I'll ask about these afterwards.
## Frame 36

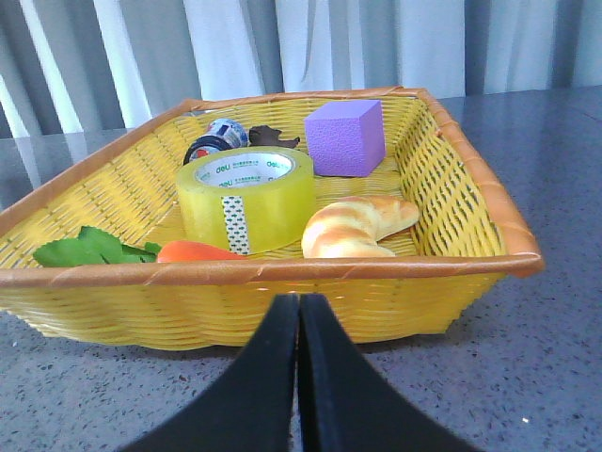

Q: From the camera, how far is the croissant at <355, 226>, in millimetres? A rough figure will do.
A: 292 mm.
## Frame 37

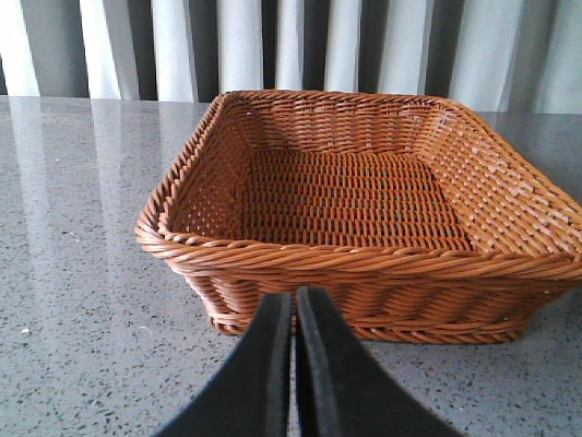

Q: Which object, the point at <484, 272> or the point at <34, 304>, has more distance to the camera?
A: The point at <34, 304>.
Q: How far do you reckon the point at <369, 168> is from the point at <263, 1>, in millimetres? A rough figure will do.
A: 350 mm.
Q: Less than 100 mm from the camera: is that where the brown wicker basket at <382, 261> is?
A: No.
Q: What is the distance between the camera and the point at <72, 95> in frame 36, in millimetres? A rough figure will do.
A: 727 mm.
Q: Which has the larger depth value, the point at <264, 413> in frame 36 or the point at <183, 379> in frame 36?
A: The point at <183, 379> in frame 36.
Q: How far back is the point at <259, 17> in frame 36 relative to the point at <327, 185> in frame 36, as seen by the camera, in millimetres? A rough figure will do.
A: 243 mm.
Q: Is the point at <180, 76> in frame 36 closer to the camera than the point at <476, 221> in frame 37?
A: No.
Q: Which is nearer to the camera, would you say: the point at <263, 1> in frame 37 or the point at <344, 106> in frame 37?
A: The point at <344, 106> in frame 37.
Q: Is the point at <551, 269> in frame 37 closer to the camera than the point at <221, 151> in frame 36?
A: Yes.
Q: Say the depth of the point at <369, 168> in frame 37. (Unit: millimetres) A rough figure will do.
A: 512 mm.
